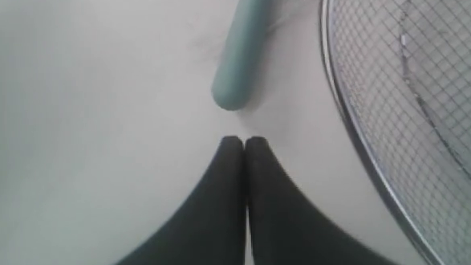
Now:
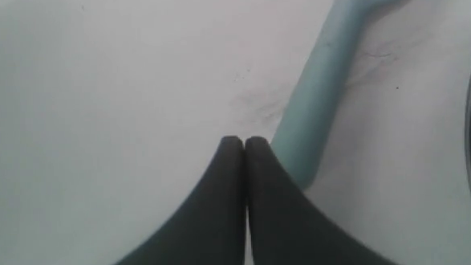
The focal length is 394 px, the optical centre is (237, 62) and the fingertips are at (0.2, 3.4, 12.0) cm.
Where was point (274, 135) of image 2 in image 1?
[216, 71]
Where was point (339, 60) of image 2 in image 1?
[257, 3]
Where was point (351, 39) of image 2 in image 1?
out of view
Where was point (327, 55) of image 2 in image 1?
[249, 1]
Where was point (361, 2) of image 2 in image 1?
out of view
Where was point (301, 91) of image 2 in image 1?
[231, 31]
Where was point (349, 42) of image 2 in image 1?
out of view
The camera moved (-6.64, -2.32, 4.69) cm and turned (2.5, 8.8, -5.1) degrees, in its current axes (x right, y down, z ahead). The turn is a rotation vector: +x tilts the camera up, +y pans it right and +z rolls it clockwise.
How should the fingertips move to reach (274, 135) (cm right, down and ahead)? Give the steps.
Match in image 1: (216, 71)
Lens distortion: small
Corrected for the turn = (216, 71) rotated by (-2.5, -8.8, 5.1) degrees = (153, 84)
Disparity in x = 153 − 274 = -121 px
Pixels from centre = 153 − 237 = -84 px
Depth = (focal length × move right − pixels from centre × move ahead) ÷ disparity = (394 × (-6.64) − (-84) × 4.69) ÷ (-121) = (-2616.16 − (-393.96)) ÷ (-121) = -2222.2 ÷ (-121) = 18.4 cm
Right of the camera = (x − centre x) × depth ÷ focal length = (274 − 237) × 18.4 ÷ 394 = 1.7 cm
Down from the camera = (y − centre y) × depth ÷ focal length = (135 − 62) × 18.4 ÷ 394 = 3.4 cm
Offset = (right, down, depth) − fingertips = (1.7, 3.4, 18.4) − (0.2, 3.4, 12.0) = (1.5, 0.0, 6.4) cm
Between the fingers? no
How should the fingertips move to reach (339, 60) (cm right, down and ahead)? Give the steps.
Match in image 1: (257, 3)
Lens distortion: small
Corrected for the turn = (257, 3) rotated by (-2.5, -8.8, 5.1) degrees = (201, 20)
Disparity in x = 201 − 339 = -138 px
Pixels from centre = 201 − 237 = -36 px
Depth = (focal length × move right − pixels from centre × move ahead) ÷ disparity = (394 × (-6.64) − (-36) × 4.69) ÷ (-138) = (-2616.16 − (-168.84)) ÷ (-138) = -2447.32 ÷ (-138) = 17.7 cm
Right of the camera = (x − centre x) × depth ÷ focal length = (339 − 237) × 17.7 ÷ 394 = 4.6 cm
Down from the camera = (y − centre y) × depth ÷ focal length = (60 − 62) × 17.7 ÷ 394 = -0.1 cm
Offset = (right, down, depth) − fingertips = (4.6, -0.1, 17.7) − (0.2, 3.4, 12.0) = (4.4, -3.5, 5.7) cm
Between the fingers? no
